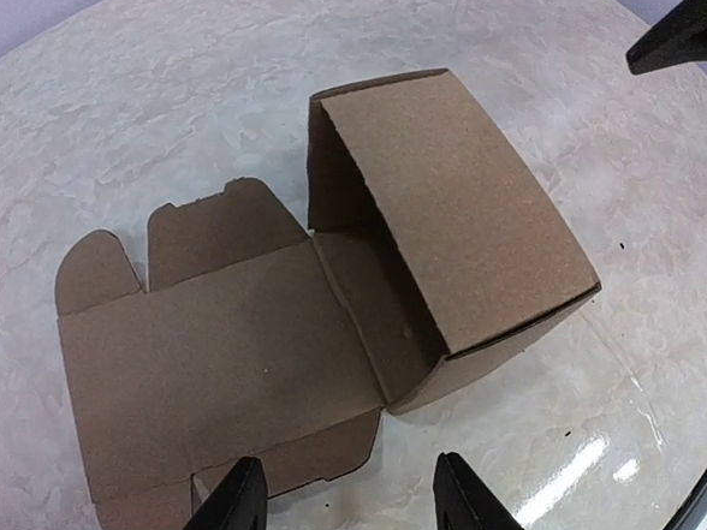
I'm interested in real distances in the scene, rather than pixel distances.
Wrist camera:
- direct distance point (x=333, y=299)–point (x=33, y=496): 21.1 cm
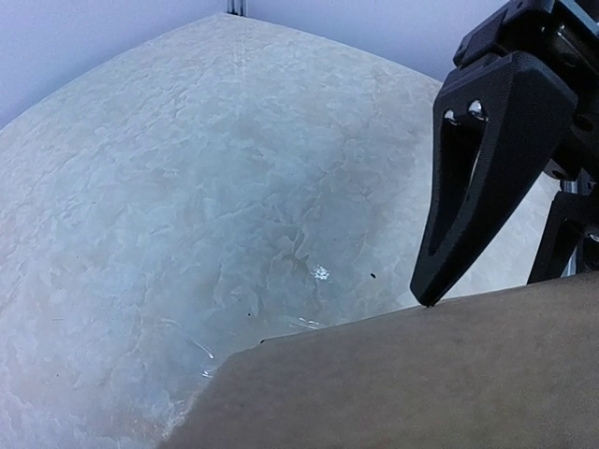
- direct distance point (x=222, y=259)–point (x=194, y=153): 13.0 cm
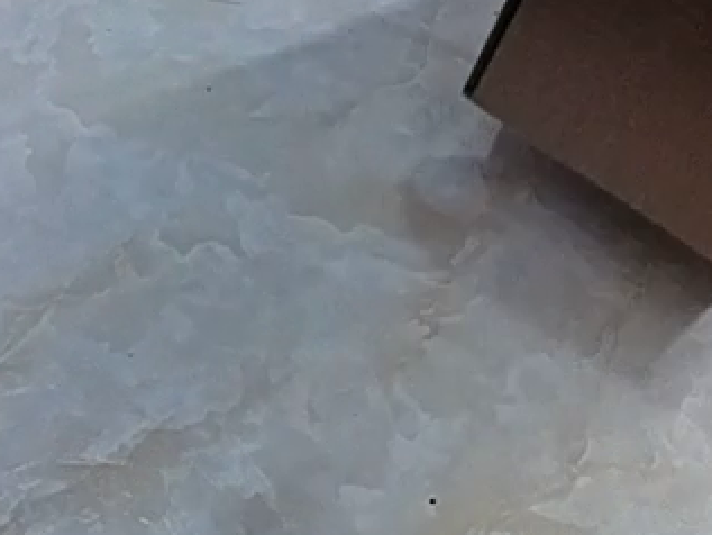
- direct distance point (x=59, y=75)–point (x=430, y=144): 12.5 cm
